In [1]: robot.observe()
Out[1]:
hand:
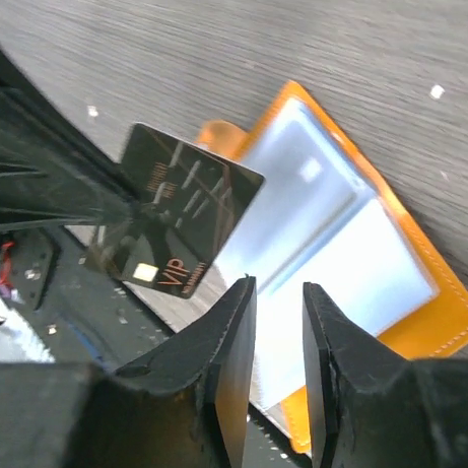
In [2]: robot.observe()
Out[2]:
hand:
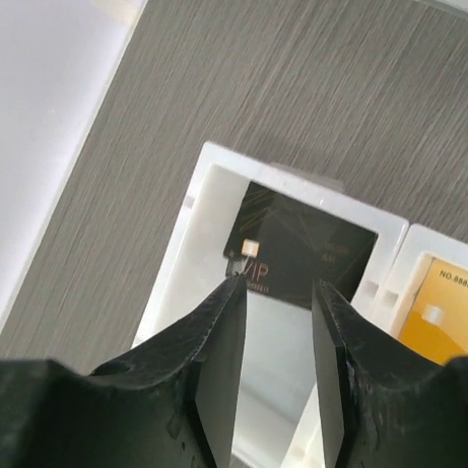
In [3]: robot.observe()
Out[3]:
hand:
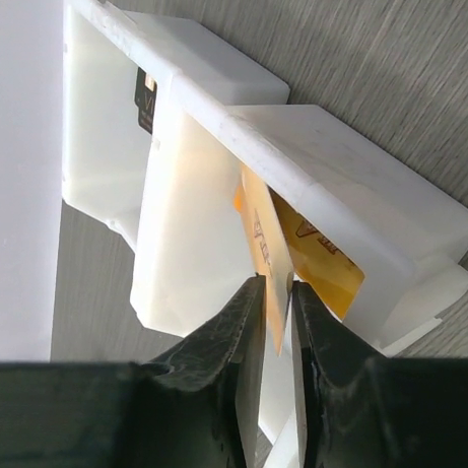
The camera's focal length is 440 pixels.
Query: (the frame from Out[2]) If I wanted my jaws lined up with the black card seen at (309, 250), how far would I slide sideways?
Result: right 1.8 cm
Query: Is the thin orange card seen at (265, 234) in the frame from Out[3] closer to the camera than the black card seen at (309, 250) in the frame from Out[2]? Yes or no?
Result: yes
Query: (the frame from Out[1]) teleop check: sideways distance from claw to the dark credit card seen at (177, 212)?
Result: left 4.1 cm
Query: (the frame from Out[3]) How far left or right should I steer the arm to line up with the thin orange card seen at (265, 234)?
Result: left 0.4 cm
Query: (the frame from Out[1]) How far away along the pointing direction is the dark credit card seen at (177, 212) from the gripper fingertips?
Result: about 4.1 cm
